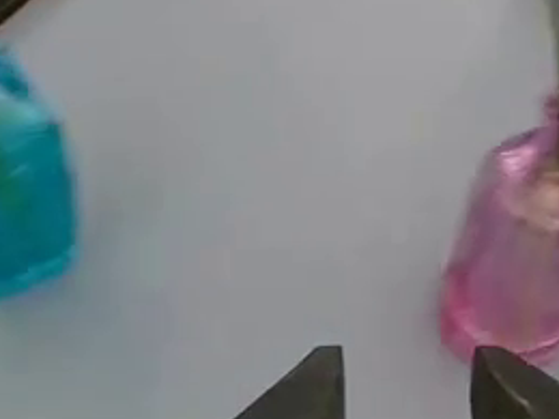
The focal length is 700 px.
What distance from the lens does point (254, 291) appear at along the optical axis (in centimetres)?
34.8

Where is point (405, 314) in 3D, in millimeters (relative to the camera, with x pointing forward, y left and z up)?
(338, -62, -52)

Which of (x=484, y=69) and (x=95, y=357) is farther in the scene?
(x=484, y=69)

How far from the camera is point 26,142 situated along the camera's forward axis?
0.30 metres

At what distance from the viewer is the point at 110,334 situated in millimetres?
332

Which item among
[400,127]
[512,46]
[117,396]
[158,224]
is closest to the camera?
[117,396]

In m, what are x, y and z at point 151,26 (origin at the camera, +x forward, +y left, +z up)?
(0.503, 0.087, 0.126)

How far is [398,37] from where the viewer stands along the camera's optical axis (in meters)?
0.50

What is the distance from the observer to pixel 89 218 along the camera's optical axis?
382 millimetres

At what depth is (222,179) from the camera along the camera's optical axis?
402 mm

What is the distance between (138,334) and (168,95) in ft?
0.58

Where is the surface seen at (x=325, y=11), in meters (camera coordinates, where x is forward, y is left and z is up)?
(0.520, -0.035, 0.144)

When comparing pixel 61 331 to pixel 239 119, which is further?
pixel 239 119

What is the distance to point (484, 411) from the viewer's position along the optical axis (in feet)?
0.30

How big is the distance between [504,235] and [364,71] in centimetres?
22.7

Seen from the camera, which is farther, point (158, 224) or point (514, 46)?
point (514, 46)

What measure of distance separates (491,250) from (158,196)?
0.626ft

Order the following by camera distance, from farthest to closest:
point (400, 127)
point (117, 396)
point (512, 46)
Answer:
point (512, 46)
point (400, 127)
point (117, 396)

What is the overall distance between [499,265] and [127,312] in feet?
0.58

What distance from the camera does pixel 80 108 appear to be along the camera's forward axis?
1.456 ft

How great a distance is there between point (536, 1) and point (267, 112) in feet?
0.83

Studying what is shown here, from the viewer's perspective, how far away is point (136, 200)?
1.278ft

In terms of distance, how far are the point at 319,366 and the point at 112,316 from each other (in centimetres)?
25.8
